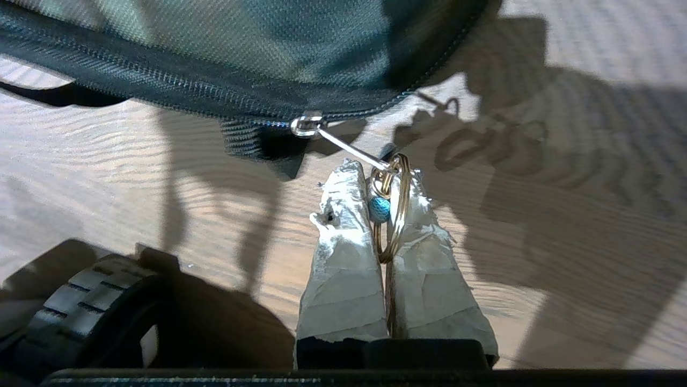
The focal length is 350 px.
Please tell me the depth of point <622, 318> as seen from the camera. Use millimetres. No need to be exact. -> Roughly 289 mm.
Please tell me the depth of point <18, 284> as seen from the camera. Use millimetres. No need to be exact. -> Roughly 466 mm.
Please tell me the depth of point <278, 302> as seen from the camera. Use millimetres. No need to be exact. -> Roughly 385 mm.
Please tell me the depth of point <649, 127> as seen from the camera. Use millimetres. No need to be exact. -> Roughly 233 mm.
